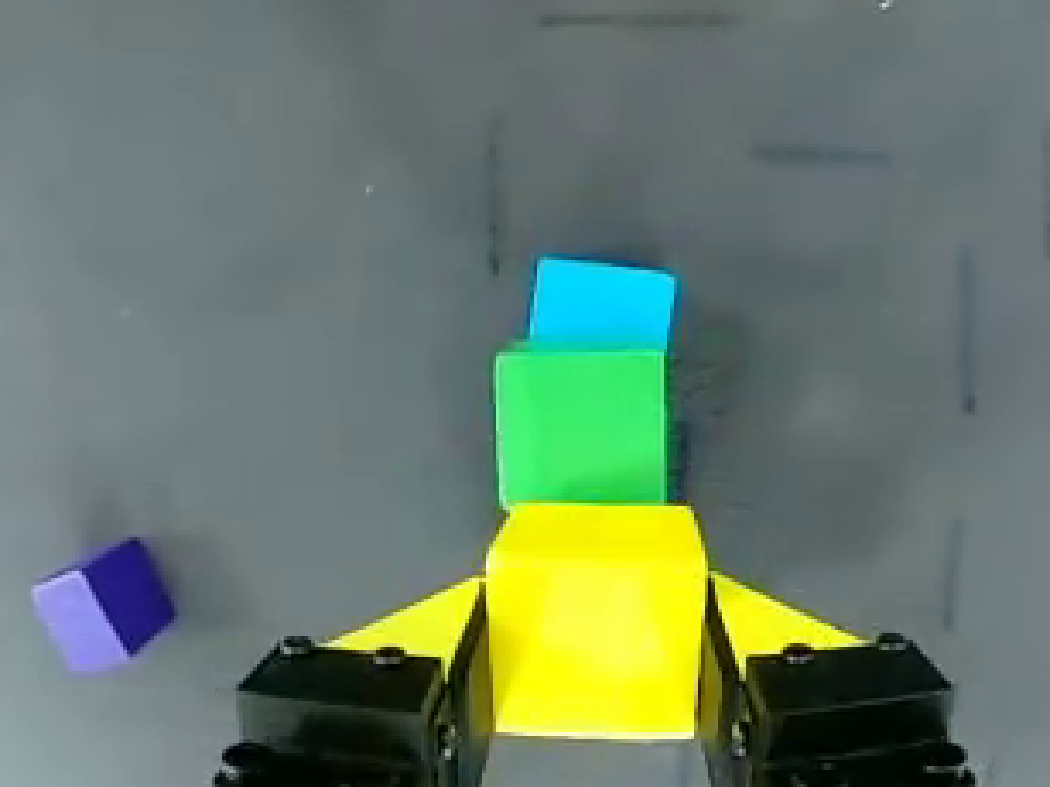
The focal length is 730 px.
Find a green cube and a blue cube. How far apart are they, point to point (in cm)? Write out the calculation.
Green cube: at (579, 415), depth ≈ 12.6 cm
Blue cube: at (586, 306), depth ≈ 15.4 cm
Difference across the image ≈ 2.0 cm
Depth difference = 15.4 - 12.6 = 2.8 cm
Distance = √(difference across the image² + depth difference²) = √(2.0² + 2.8²) = 3.4 cm
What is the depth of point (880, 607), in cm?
19.2
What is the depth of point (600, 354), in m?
0.126
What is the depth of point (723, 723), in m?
0.081
